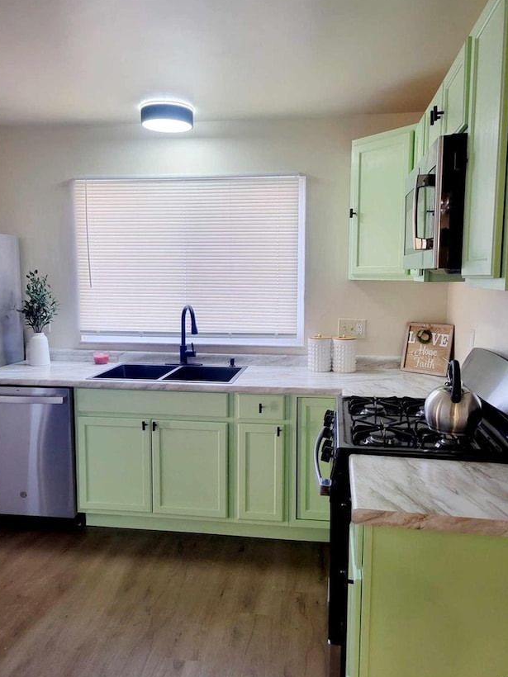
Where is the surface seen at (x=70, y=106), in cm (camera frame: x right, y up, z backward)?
(-102, 129, -271)

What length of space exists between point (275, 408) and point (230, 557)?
0.81m

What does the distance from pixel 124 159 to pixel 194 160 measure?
454 millimetres

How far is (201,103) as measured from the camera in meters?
2.62

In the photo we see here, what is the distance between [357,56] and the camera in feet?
6.67

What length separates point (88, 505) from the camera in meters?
2.70

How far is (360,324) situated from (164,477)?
1.44 metres

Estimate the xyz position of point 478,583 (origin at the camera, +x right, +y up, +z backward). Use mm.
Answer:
(532, -580, -1166)

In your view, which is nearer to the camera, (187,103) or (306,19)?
(306,19)

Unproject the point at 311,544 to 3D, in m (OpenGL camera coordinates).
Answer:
(0.31, -1.11, -2.65)

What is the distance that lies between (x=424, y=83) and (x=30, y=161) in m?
2.41

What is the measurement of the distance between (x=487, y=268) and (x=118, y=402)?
197 centimetres

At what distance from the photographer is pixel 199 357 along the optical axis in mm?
3106

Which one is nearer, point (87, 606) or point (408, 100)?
point (87, 606)

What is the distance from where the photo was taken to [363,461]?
146 centimetres

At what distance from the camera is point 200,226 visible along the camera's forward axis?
121 inches

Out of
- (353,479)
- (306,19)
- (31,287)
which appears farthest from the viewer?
(31,287)

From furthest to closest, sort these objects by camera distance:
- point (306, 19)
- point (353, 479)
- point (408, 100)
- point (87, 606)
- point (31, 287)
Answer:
point (31, 287) > point (408, 100) > point (87, 606) > point (306, 19) > point (353, 479)

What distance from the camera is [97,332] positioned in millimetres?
3241

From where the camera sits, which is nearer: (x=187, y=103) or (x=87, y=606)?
(x=87, y=606)

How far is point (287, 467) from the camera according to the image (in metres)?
2.54

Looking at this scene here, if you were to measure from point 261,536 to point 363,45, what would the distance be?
2.39 m

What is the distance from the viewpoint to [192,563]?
2476mm
